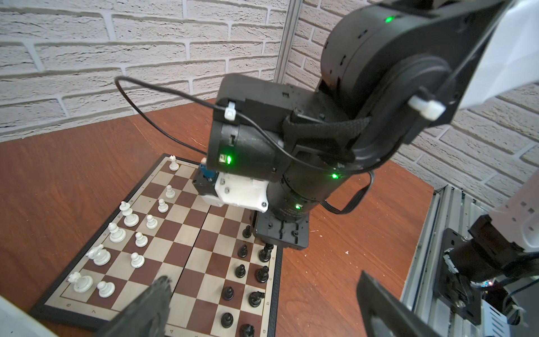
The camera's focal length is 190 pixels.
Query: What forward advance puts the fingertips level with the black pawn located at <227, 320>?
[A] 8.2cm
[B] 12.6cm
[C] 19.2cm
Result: A
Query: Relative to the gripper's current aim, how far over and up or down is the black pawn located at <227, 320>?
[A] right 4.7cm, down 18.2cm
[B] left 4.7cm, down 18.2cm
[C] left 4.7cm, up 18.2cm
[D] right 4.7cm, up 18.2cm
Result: B
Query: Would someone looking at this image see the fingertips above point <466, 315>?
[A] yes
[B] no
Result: A
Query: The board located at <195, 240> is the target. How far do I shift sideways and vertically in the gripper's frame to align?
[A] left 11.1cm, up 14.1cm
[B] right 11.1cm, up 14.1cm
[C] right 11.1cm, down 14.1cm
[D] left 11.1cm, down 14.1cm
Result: D
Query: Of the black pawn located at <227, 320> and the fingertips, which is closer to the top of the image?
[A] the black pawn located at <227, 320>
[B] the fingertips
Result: B
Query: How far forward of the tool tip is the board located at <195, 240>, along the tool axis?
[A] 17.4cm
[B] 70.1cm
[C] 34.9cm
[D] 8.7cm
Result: A
